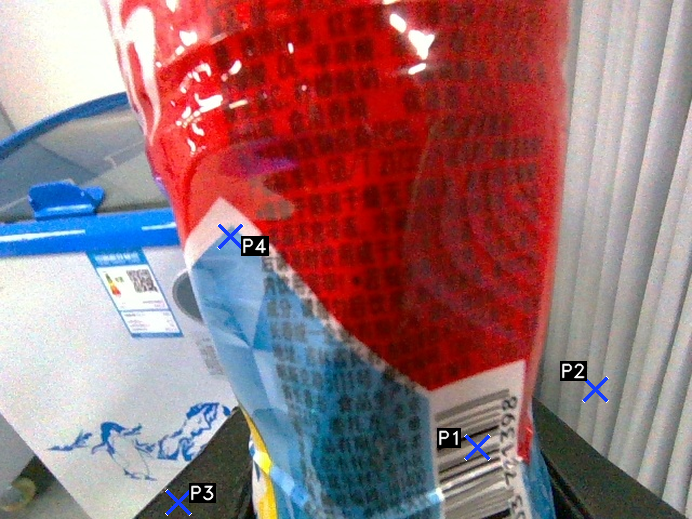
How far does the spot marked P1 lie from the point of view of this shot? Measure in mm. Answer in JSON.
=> {"value_mm": 65}
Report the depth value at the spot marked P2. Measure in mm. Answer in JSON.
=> {"value_mm": 658}
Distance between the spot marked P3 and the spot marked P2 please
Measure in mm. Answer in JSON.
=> {"value_mm": 740}
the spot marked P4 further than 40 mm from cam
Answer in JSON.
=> {"value": true}
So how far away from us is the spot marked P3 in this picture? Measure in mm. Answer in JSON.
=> {"value_mm": 60}
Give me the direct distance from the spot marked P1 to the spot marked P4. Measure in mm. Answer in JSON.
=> {"value_mm": 48}
